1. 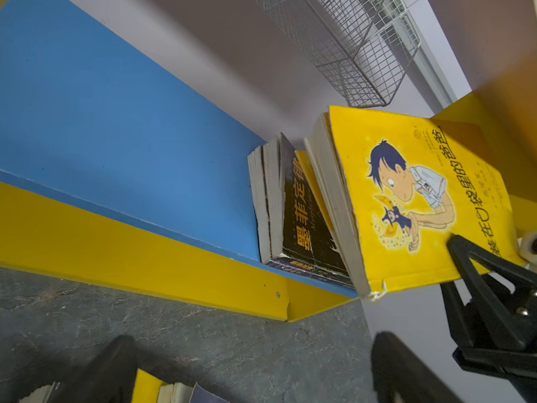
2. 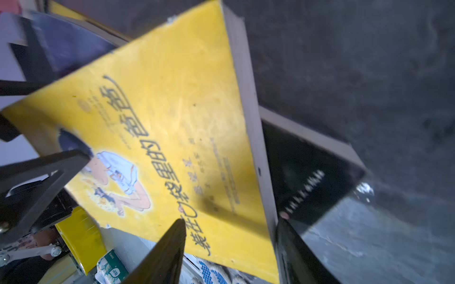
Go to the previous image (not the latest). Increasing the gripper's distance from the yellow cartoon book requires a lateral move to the left.
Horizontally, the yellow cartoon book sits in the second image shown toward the left.
